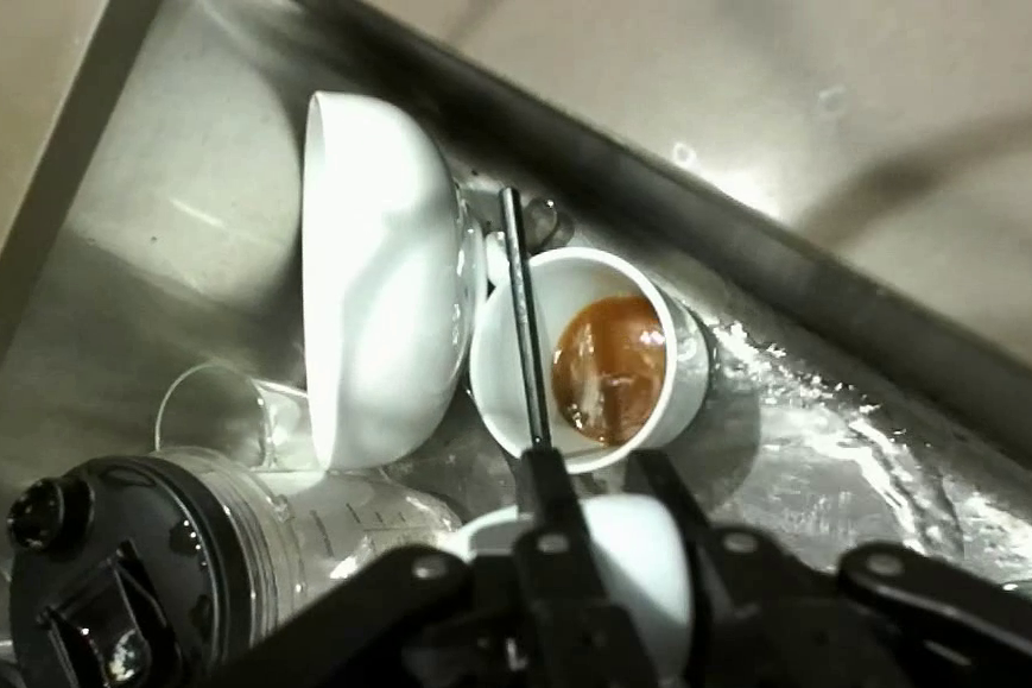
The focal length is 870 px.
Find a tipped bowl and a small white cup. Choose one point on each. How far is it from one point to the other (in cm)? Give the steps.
Tipped bowl: pixel (387, 285), depth ≈ 31.9 cm
Small white cup: pixel (606, 367), depth ≈ 38.9 cm
Offset across the image ≈ 9.6 cm
Depth offset = 38.9 − 31.9 = 7.0 cm
Total distance = √(offset across the image² + depth offset²) = √(9.6² + 7.0²) = 11.9 cm
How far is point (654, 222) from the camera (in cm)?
38.4
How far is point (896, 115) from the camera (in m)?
0.177
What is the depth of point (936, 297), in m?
0.172
